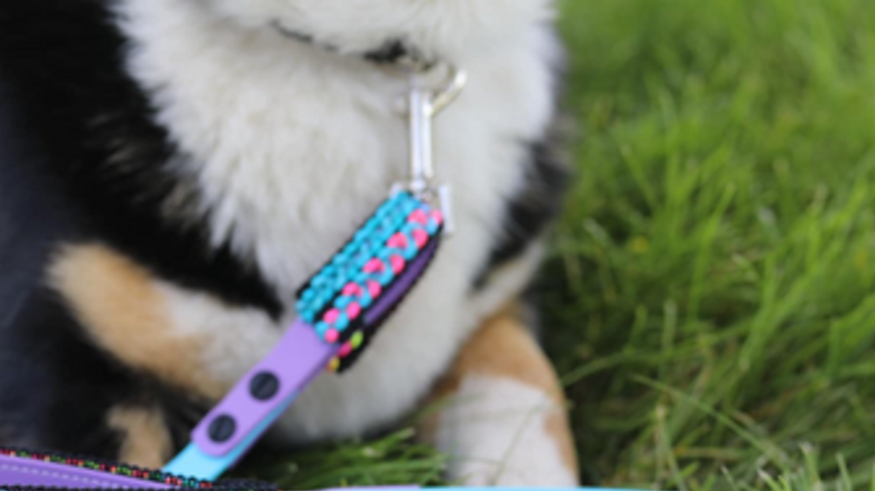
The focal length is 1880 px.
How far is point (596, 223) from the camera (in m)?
1.073
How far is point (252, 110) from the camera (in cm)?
81.5
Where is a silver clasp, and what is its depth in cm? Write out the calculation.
Pixel: (421, 129)
Endpoints: (421, 197), (447, 66)
Apparent size = sqrt((447 - 421)^2 + (197 - 66)^2) = 134 px
Real size: about 5.8 cm
Distance from the camera = focal length * real size / apparent size = 1880 * 5.8 / 134 = 81.4 cm
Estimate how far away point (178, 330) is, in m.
0.813
